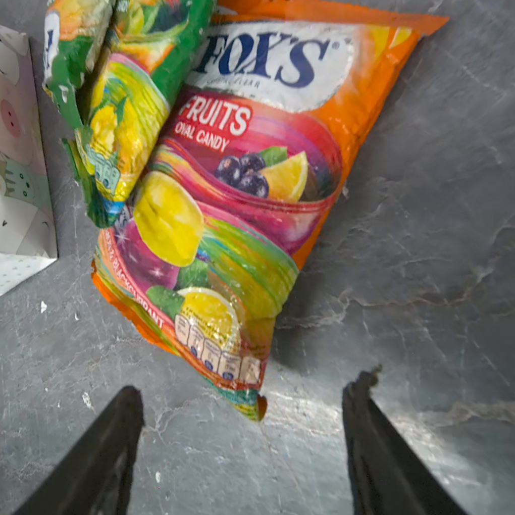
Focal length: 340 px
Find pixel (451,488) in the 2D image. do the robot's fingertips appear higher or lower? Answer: higher
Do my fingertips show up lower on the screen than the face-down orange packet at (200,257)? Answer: yes
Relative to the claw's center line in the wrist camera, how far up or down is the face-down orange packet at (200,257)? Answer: up: 14 millimetres
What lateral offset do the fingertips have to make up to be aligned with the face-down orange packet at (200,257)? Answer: left: 13 millimetres
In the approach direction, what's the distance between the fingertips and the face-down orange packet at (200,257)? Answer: ~48 millimetres
